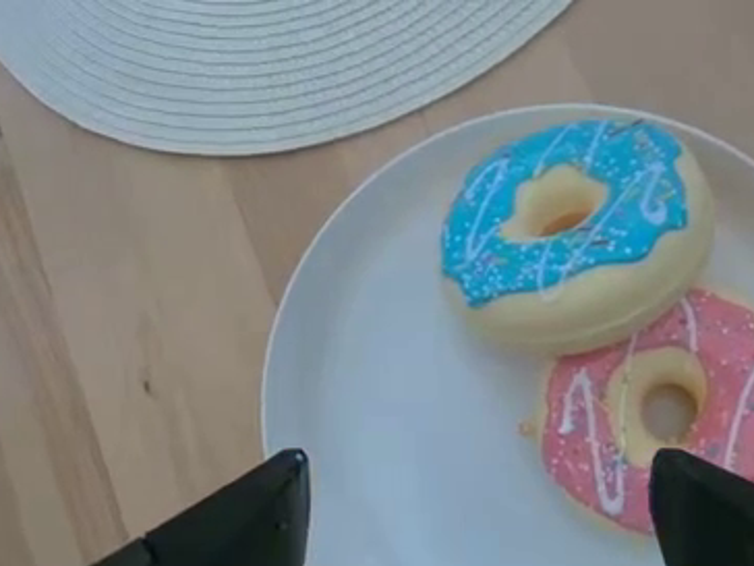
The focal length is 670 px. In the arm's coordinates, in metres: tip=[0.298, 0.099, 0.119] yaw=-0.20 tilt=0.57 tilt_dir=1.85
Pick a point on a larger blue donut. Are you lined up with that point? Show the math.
Larger blue donut: at (624, 154)
Spot straight below the gripper: (559, 477)
Gap right in the image: about 0.022 m
Gap up in the image: about 0.092 m
Image right, in the arm's axes = (cos(yaw), sin(yaw)) = (cos(-0.20), sin(-0.20)) = (0.980, -0.199)
Image up, in the arm's axes = (-sin(yaw), cos(yaw)) = (0.199, 0.980)
Move = gap right * image right + gap up * image up = 0.022 * (0.980, -0.199) + 0.092 * (0.199, 0.980) = (0.040, 0.086) m
New position = tip + move = (0.298, 0.099) + (0.040, 0.086) = (0.338, 0.185) m
Length of the move = sqrt(0.040^2 + 0.086^2) = 0.095 m
Lined up (within 0.02 m)? 0.095 >= 0.02, so no
